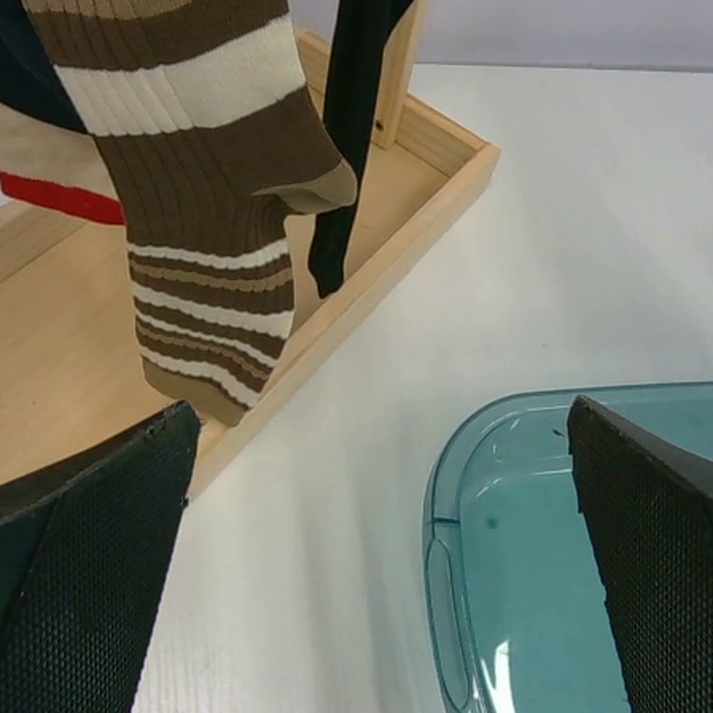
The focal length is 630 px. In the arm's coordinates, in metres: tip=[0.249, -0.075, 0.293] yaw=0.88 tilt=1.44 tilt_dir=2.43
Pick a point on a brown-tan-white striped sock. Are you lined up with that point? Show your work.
Brown-tan-white striped sock: at (169, 43)
Where the gripper would land, going straight down: (308, 604)
Gap right in the image ≈ -0.062 m
Gap up in the image ≈ 0.092 m
Image right, in the arm's axes = (cos(yaw), sin(yaw)) = (cos(0.88), sin(0.88)) = (0.637, 0.771)
Image up, in the arm's axes = (-sin(yaw), cos(yaw)) = (-0.771, 0.637)
Move = gap right × image right + gap up × image up = -0.062 × (0.637, 0.771) + 0.092 × (-0.771, 0.637) = (-0.110, 0.011) m
Goal = tip + move = (0.249, -0.075) + (-0.110, 0.011) = (0.139, -0.064) m
Distance to move = √((-0.110)² + 0.011²) = 0.111 m
Lined up (within 0.02 m)? 0.111 ≥ 0.02, so no
